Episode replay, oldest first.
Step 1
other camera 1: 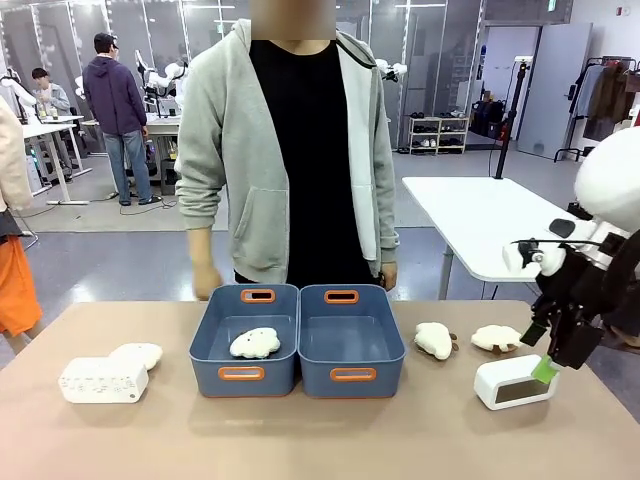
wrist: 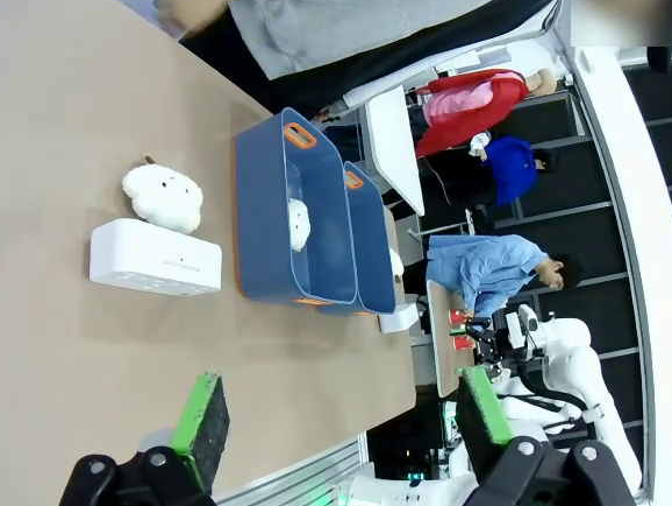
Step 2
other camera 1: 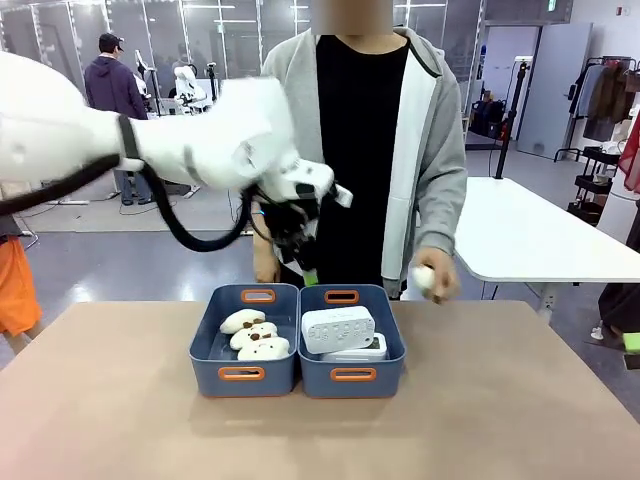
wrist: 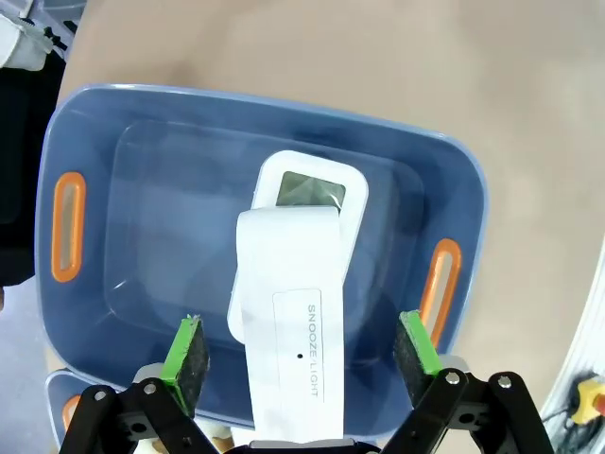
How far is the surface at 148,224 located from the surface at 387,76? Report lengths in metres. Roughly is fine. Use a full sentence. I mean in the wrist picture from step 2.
Measured point to point, the surface at 148,224 and the surface at 387,76 are 0.2 m apart.
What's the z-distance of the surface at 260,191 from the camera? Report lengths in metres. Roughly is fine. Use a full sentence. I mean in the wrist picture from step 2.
The surface at 260,191 lies at roughly 0.2 m from the camera.
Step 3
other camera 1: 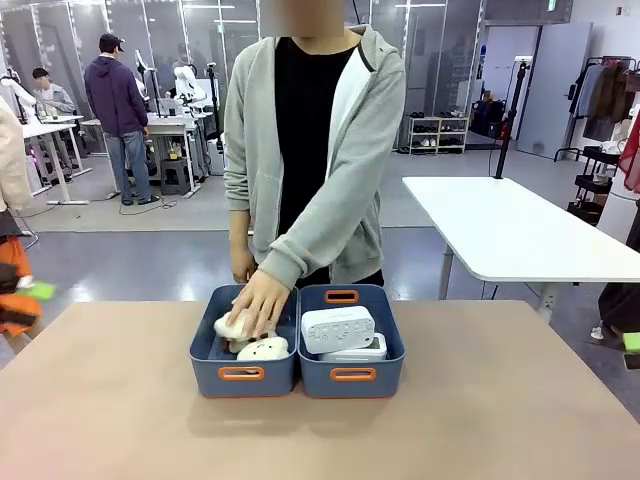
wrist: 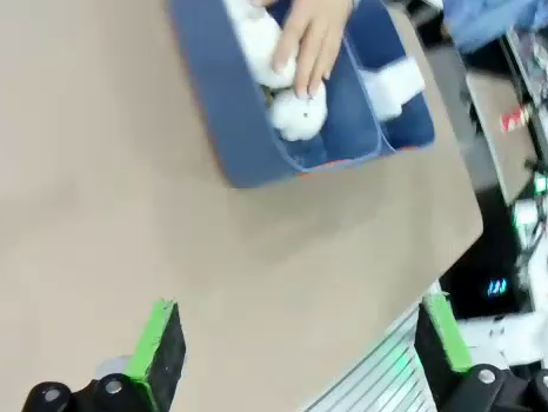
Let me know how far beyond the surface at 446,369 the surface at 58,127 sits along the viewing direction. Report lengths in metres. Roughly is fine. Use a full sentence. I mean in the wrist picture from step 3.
The depth of the surface at 58,127 exceeds that of the surface at 446,369 by 0.2 m.
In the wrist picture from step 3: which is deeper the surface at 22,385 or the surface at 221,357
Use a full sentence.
Between the surface at 22,385 and the surface at 221,357, the one lying at greater depth is the surface at 221,357.
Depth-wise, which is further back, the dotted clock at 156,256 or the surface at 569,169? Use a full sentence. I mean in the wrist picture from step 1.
Looking at the dotted clock at 156,256 and the surface at 569,169, the one further back is the surface at 569,169.
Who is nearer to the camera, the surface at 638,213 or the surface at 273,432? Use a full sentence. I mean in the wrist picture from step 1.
Between the surface at 273,432 and the surface at 638,213, the nearer to the camera turns out to be the surface at 273,432.
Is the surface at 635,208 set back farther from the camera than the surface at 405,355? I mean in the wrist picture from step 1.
yes
